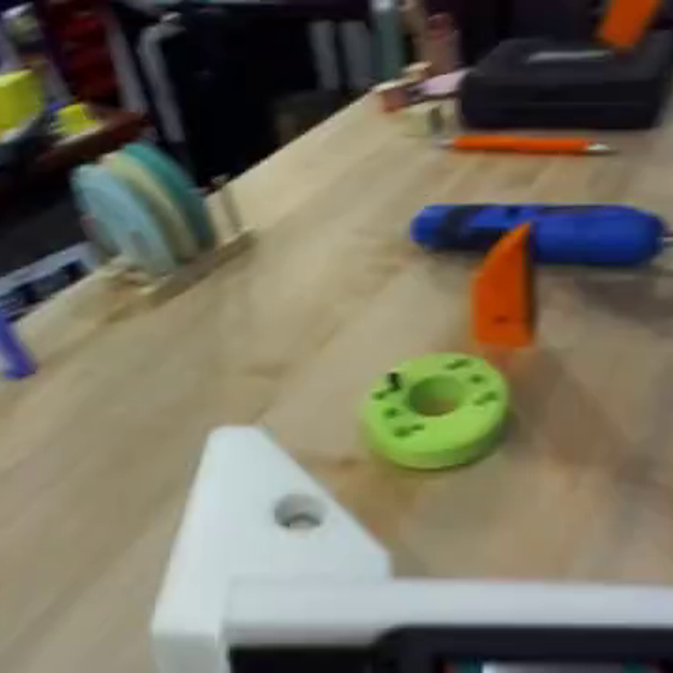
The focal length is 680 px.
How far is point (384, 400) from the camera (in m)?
0.42
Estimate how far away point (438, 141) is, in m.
0.82
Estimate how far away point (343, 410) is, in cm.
45.3
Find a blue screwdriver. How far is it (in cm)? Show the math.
Location: (584, 234)
Endpoints: (552, 263), (553, 207)
Span in pixels = sqrt((553 - 552)^2 + (263 - 207)^2) = 56 px
Physical span ≈ 4.4 cm
Distance = focal length * physical span / span in pixels = 680 * 4.4 / 56 = 53.4 cm
